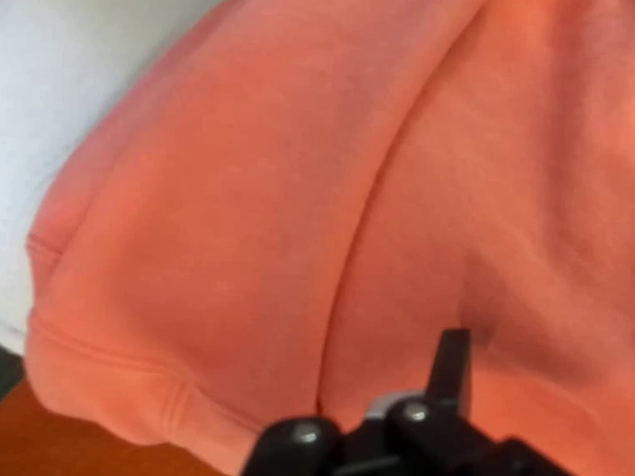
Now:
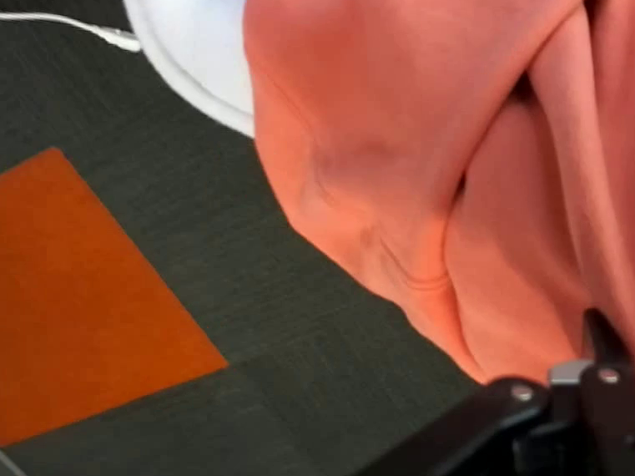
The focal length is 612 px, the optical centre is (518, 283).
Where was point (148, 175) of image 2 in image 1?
hidden
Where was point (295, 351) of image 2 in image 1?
out of view
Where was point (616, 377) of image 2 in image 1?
on the gripper
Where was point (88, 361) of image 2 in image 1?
out of view
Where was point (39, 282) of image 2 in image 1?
out of view
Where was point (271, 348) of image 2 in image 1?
out of view
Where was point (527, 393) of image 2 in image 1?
on the gripper
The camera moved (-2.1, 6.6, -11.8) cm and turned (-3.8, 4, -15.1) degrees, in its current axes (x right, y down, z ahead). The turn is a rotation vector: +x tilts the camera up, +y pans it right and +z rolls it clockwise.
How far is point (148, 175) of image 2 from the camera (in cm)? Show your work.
Match in image 1: hidden, so can't triangulate
Estimated depth ~ 124.7 cm
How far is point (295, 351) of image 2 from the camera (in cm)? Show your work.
Match in image 1: out of view, so can't triangulate
Estimated depth ~ 142.9 cm
